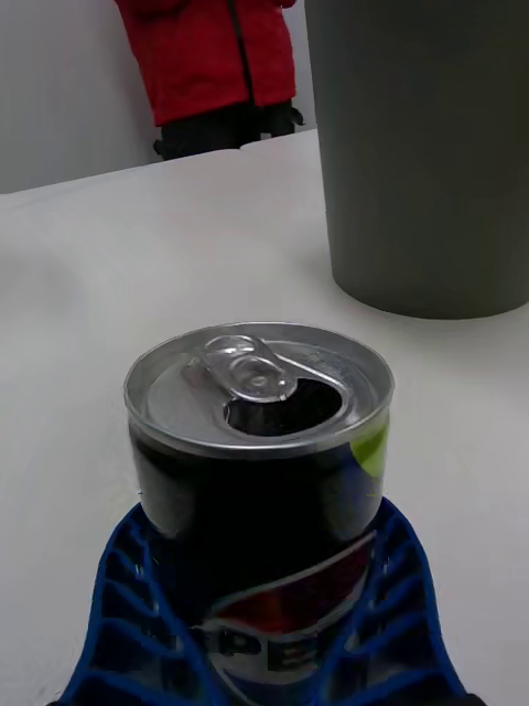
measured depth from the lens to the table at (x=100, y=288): 36.3 centimeters
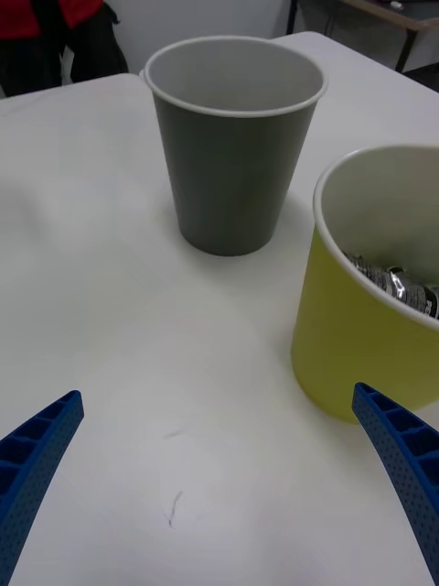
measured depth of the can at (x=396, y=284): 32.1 centimeters
